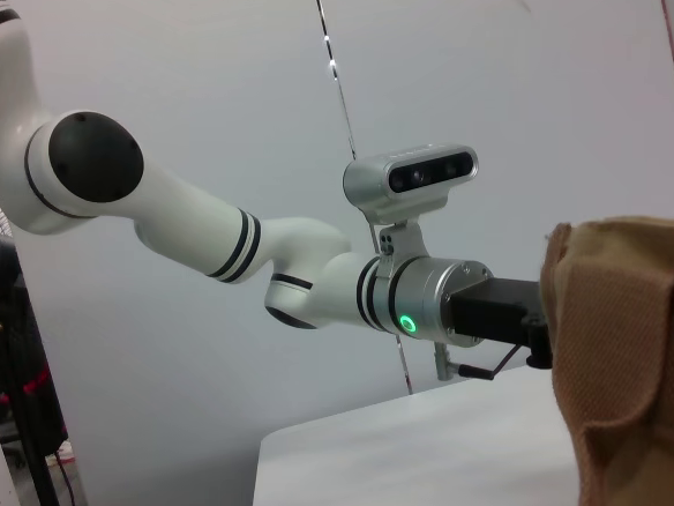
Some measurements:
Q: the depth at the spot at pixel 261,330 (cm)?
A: around 82.1 cm
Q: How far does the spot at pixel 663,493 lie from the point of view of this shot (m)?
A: around 0.290 m
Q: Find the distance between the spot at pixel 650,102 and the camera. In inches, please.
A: around 33.6 in
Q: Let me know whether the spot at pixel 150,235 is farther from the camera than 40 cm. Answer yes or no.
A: yes
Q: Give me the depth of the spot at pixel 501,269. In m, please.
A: around 0.849 m
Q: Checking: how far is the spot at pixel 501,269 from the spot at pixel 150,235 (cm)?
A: around 46.6 cm
